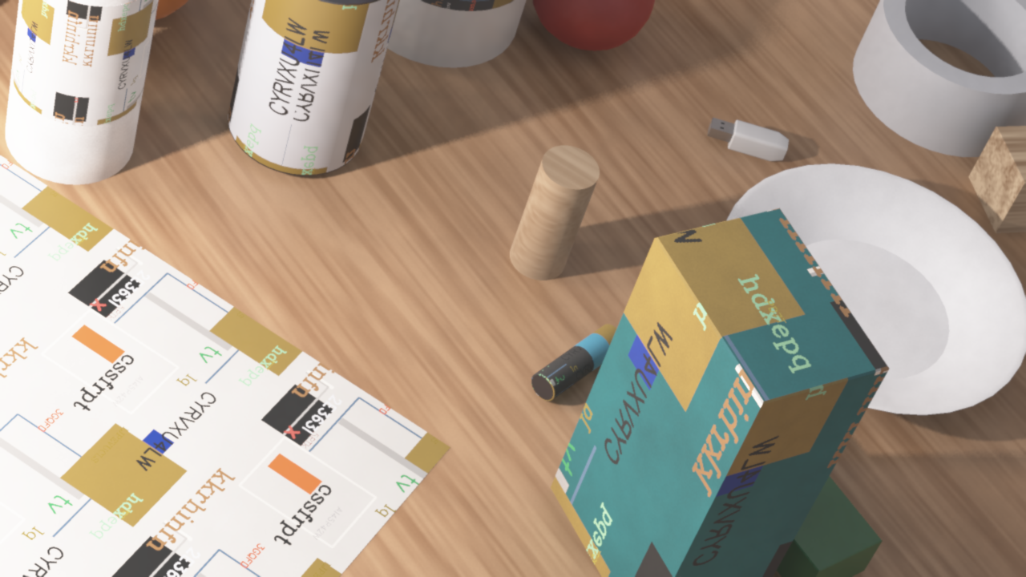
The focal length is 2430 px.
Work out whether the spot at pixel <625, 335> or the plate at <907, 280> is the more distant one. The plate at <907, 280>.
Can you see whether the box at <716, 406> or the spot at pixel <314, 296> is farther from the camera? The spot at pixel <314, 296>.
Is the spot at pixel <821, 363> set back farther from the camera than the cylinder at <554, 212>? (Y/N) N.
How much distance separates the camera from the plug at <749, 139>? ~1.237 m.
